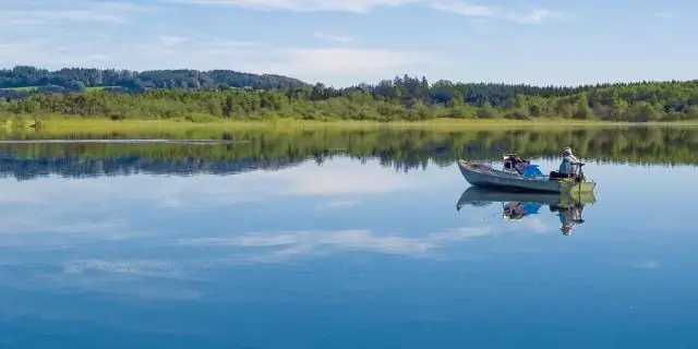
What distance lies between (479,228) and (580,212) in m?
5.36

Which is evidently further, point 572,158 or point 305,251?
point 572,158

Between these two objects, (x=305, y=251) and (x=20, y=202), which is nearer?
(x=305, y=251)

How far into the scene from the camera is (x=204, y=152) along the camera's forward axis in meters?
58.6

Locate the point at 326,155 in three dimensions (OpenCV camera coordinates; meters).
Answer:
(-1.39, -1.19, 57.53)

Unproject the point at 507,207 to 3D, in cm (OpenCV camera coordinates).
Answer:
(514, 108, 2995)

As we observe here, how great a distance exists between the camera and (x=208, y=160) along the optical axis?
50344 millimetres

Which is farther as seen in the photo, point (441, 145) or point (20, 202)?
point (441, 145)

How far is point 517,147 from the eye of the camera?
67.9 meters

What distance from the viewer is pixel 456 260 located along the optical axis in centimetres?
1953

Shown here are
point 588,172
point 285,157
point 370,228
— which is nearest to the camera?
point 370,228

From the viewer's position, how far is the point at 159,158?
51.8 meters

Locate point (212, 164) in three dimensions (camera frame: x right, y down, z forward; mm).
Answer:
(-7084, -536, 47875)

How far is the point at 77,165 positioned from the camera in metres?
46.7

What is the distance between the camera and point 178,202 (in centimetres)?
3017

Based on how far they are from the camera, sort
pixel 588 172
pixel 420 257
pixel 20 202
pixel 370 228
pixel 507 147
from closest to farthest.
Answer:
pixel 420 257, pixel 370 228, pixel 20 202, pixel 588 172, pixel 507 147

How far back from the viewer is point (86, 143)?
230ft

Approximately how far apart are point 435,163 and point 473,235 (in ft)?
88.5

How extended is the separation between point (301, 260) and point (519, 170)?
18.3 metres

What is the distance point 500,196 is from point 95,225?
14957mm

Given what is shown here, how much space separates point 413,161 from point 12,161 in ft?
70.1

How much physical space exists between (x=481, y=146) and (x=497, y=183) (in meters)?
35.1

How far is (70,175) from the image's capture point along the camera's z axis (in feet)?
134
